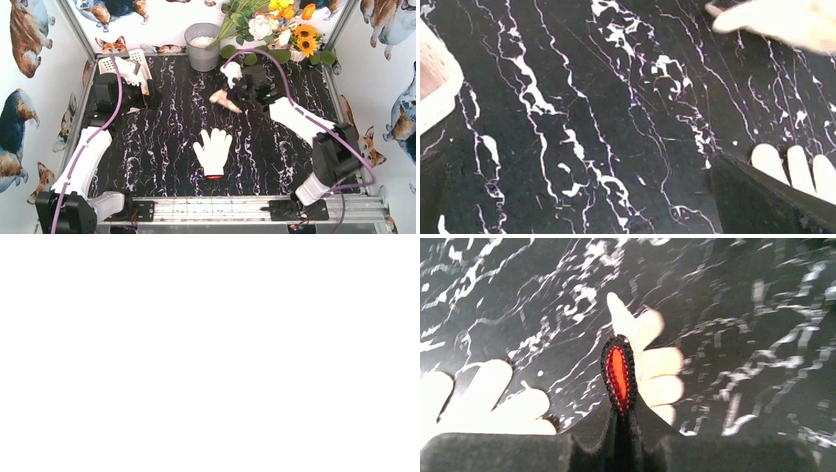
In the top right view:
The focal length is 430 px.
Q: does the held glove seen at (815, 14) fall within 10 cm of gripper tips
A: no
